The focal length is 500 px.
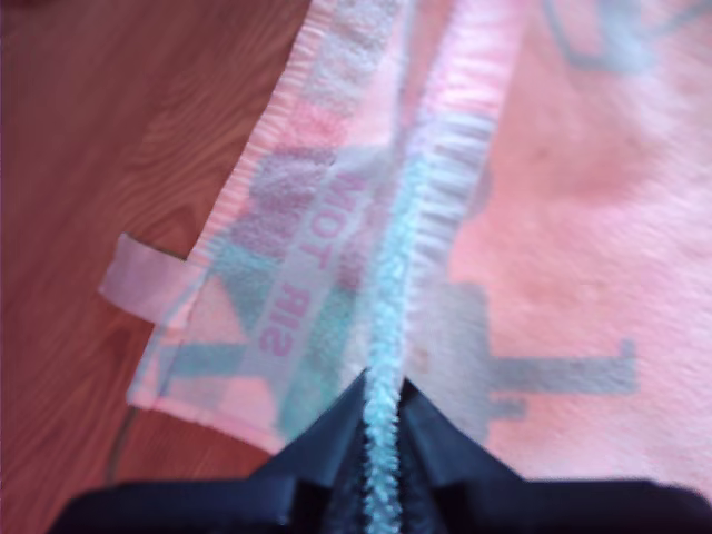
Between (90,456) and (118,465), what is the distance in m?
0.015

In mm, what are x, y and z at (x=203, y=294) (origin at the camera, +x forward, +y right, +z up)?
(248, -79, -10)

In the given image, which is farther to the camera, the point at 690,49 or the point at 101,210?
the point at 101,210

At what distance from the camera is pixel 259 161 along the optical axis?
250 mm

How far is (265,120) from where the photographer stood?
0.251 meters

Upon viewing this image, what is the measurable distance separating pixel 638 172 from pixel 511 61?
74 millimetres

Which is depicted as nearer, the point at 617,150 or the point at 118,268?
the point at 617,150

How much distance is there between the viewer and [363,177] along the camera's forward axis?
24.0 cm

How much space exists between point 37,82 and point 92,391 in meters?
0.171

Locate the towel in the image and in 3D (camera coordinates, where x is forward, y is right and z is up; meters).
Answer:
(556, 223), at (0.216, 0.083, 0.021)

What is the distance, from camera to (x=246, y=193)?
0.819 feet

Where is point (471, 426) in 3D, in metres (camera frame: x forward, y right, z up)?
(0.210, 0.045, -0.064)

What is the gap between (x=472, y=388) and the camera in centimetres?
21.2

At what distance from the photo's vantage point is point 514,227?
218mm

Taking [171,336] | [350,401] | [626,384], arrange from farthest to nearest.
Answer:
[171,336], [626,384], [350,401]

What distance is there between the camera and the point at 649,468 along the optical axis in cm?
19.6

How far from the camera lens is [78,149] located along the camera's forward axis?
0.268 metres

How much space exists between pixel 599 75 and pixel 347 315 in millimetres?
154
